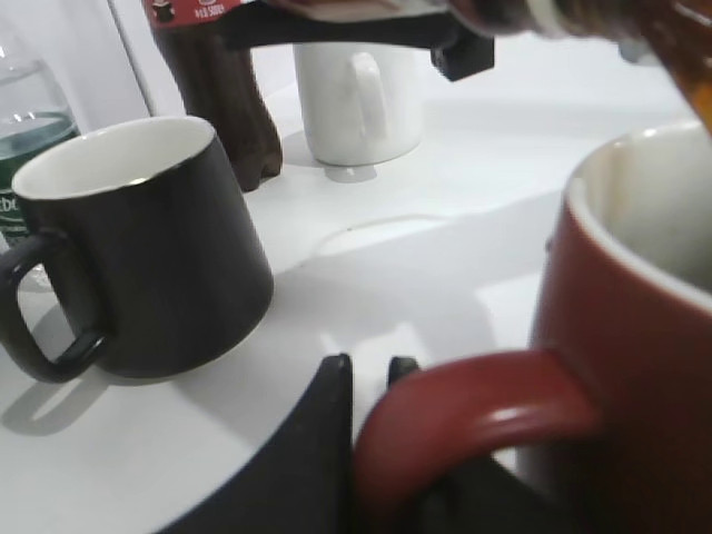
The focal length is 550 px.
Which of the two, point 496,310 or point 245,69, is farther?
point 245,69

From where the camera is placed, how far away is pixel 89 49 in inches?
16.30

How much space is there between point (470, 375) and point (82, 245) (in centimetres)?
17.2

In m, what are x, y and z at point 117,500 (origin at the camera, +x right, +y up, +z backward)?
(-0.080, -0.084, -0.185)

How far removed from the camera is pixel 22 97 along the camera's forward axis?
0.273 meters

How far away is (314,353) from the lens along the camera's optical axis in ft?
0.756

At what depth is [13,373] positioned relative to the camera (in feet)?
0.826

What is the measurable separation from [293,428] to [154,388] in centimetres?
16.3

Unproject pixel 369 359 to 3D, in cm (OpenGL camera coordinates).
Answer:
(0.5, -4.5, -22.1)

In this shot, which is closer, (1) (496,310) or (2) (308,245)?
(1) (496,310)

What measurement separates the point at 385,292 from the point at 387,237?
50 mm

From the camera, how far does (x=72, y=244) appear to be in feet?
0.659

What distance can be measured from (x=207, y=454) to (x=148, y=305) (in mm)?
62

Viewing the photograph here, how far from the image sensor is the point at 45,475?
19.9cm

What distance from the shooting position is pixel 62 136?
28.6cm

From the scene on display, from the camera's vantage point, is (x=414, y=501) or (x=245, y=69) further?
(x=245, y=69)

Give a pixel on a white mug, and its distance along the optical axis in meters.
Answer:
(356, 100), 0.355 meters

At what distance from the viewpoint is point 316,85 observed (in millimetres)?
362
